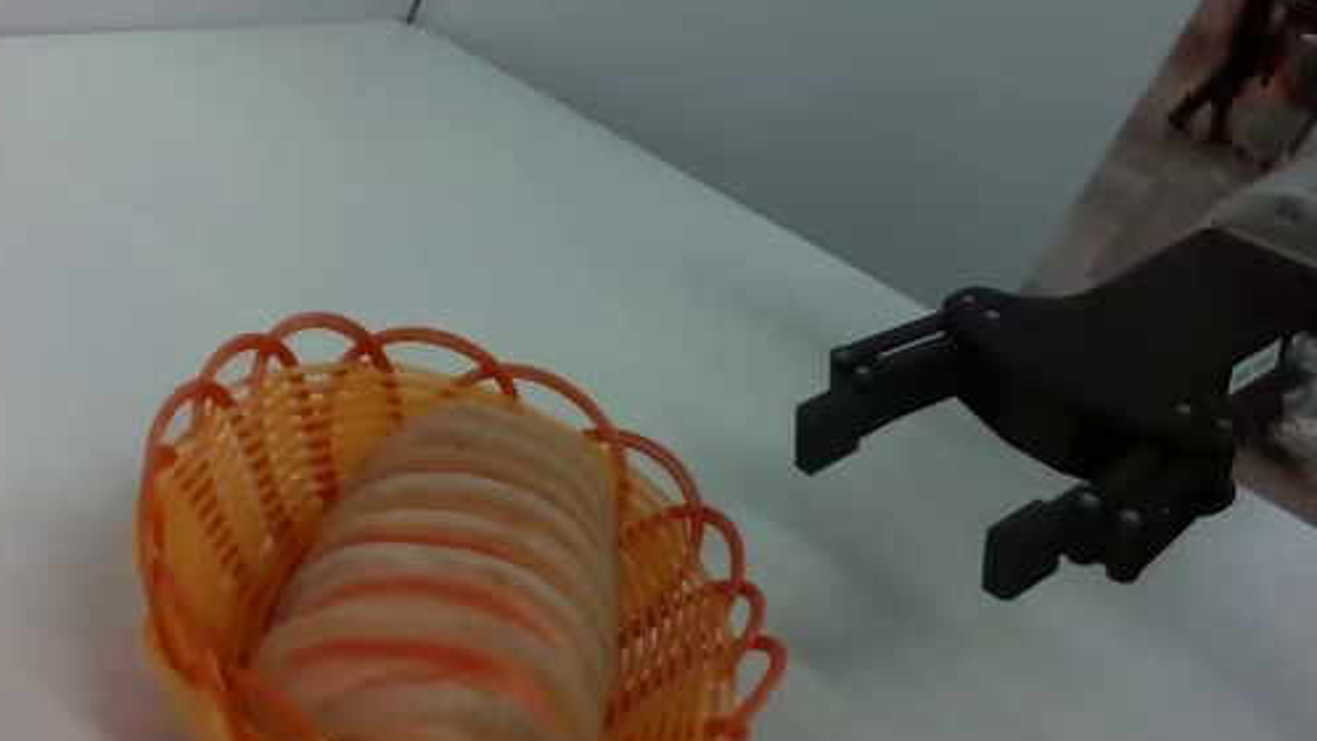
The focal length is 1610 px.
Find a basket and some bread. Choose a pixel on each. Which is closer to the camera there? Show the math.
Basket: pixel (252, 453), depth: about 35.4 cm
Bread: pixel (440, 639), depth: about 29.1 cm
Compare the depths: 29.1 < 35.4
Answer: bread
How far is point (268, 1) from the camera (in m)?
0.761
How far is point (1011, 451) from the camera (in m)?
0.686
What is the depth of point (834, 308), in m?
0.765
